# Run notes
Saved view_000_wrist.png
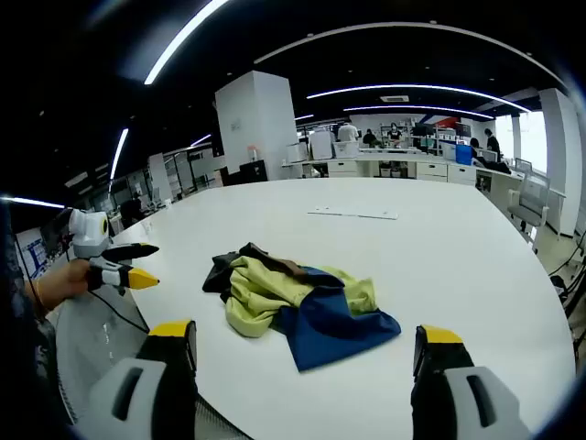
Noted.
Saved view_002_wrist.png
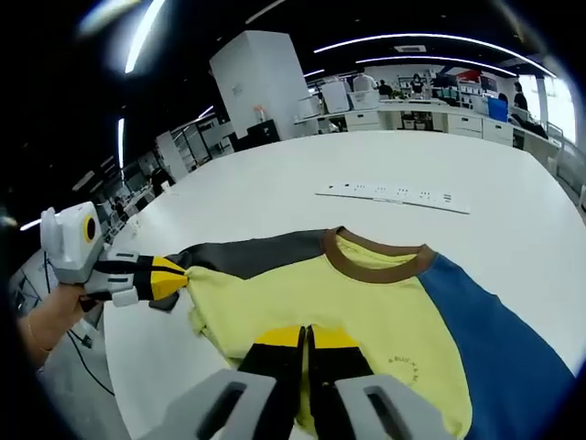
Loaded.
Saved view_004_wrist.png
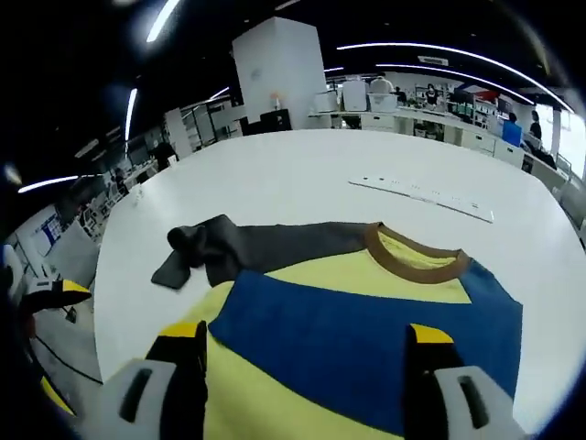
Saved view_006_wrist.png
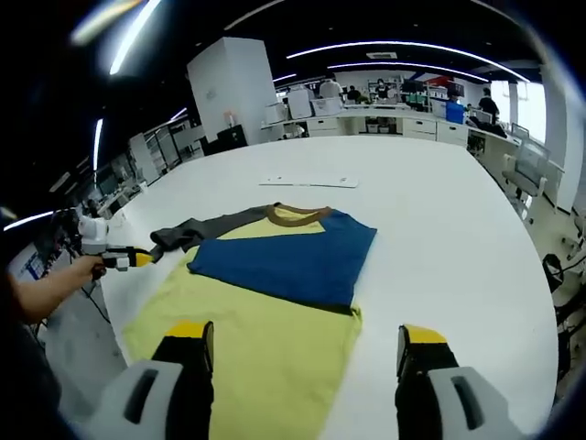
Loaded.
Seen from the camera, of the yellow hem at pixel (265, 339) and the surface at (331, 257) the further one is the surface at (331, 257).
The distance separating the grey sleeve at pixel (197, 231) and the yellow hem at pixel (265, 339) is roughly 12.8 inches.
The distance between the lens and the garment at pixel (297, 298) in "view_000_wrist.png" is 10.3 inches.
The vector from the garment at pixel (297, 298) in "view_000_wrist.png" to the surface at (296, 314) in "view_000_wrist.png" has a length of 0.9 inches.
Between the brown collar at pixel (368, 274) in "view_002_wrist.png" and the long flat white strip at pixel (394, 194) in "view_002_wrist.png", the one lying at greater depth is the long flat white strip.
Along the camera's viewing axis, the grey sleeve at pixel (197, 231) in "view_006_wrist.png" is 16.4 inches out.
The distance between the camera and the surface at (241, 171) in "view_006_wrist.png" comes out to 29.2 inches.
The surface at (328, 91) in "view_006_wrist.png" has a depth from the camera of 129.1 inches.
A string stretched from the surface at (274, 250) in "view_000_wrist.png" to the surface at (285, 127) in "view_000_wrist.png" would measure 126.5 inches.
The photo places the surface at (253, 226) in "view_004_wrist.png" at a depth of 11.9 inches.
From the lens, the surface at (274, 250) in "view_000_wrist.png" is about 18.1 inches away.
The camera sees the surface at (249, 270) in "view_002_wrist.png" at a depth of 10.3 inches.
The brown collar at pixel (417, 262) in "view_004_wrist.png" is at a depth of 7.4 inches.
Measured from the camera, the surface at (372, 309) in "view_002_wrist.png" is 6.6 inches away.
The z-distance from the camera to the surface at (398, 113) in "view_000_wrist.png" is 185.6 inches.
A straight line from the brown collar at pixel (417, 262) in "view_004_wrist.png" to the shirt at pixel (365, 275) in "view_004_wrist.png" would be 2.5 inches long.
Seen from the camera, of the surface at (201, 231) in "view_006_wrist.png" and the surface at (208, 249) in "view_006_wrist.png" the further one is the surface at (201, 231) in "view_006_wrist.png".
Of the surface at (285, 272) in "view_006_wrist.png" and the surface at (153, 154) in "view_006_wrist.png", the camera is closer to the surface at (285, 272) in "view_006_wrist.png".
